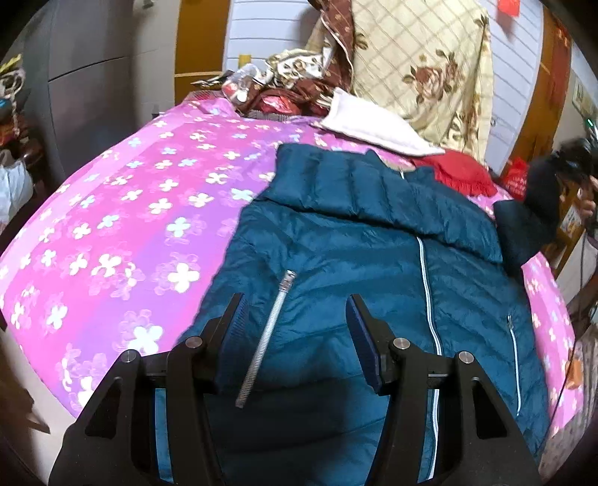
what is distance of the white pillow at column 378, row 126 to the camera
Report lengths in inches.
Estimated at 26 inches.
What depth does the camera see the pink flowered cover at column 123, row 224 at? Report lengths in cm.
About 28 centimetres.
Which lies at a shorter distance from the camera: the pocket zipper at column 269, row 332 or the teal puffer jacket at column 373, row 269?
the pocket zipper
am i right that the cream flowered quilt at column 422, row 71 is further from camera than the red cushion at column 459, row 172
yes
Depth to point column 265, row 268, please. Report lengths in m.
That's 0.23 metres.
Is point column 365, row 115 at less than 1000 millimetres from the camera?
yes
